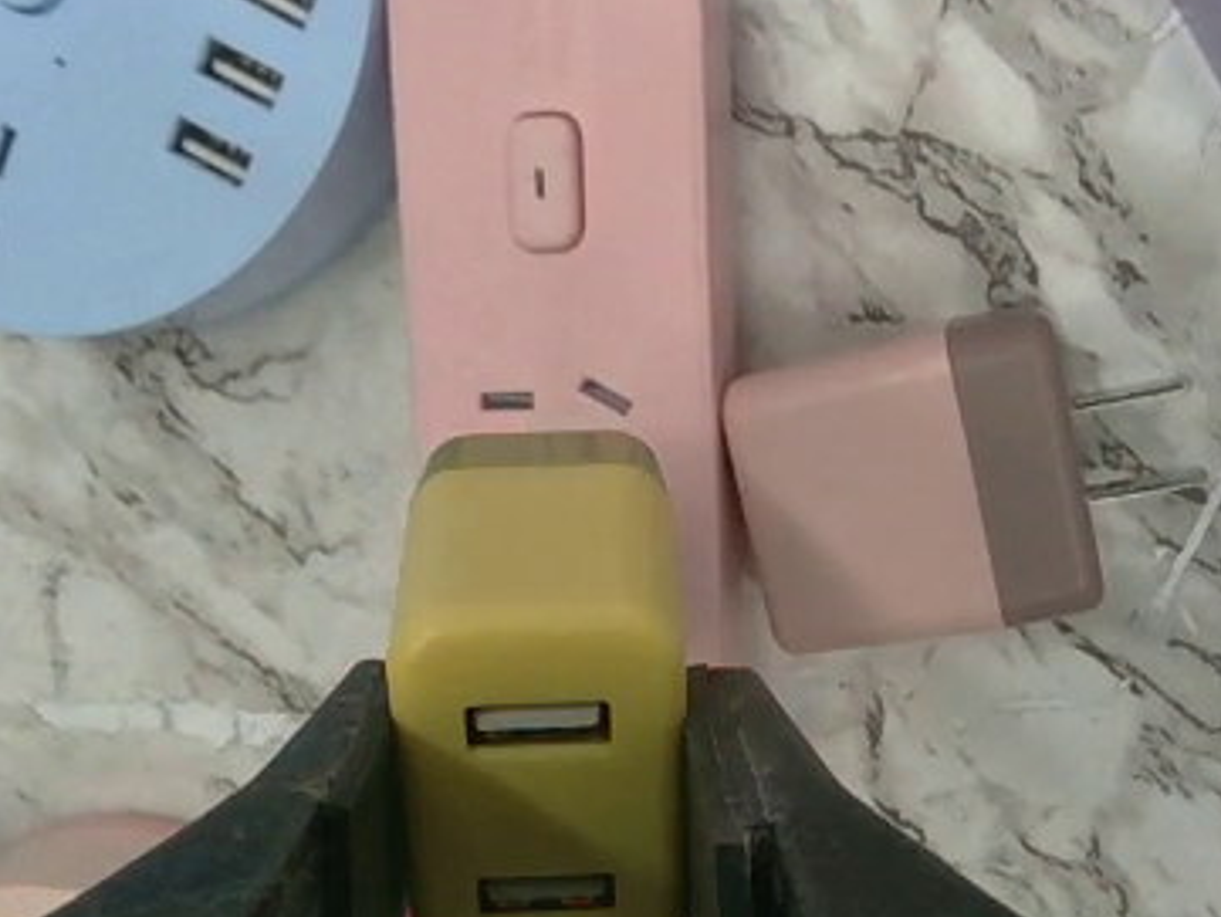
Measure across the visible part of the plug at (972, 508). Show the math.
Real span ≈ 4.0 cm
Edge pixels: (937, 332), (996, 627)
Apparent span = √((996 - 937)² + (627 - 332)²) = 301 px
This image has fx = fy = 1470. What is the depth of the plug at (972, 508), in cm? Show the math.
Distance = focal length × real span / apparent span = 1470 × 4.0 / 301 = 19.5 cm
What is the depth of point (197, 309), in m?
0.219
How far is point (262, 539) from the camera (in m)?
0.250
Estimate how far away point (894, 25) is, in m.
0.209
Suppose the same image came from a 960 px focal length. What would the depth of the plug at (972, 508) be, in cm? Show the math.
Distance = focal length × real span / apparent span = 960 × 4.0 / 301 = 12.8 cm
